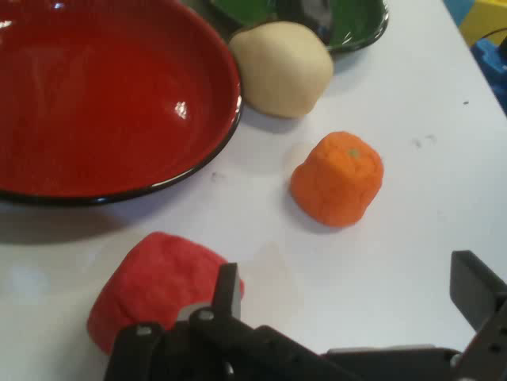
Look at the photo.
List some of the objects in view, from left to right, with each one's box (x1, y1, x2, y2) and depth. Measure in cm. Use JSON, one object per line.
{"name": "red bowl", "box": [0, 0, 241, 205], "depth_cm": 36.4}
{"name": "green bowl", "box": [183, 0, 388, 52], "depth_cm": 52.4}
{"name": "beige clay ball", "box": [230, 21, 334, 117], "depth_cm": 36.9}
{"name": "orange clay lump", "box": [290, 132, 383, 227], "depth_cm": 32.5}
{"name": "blue plastic object", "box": [471, 39, 507, 114], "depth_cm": 102.0}

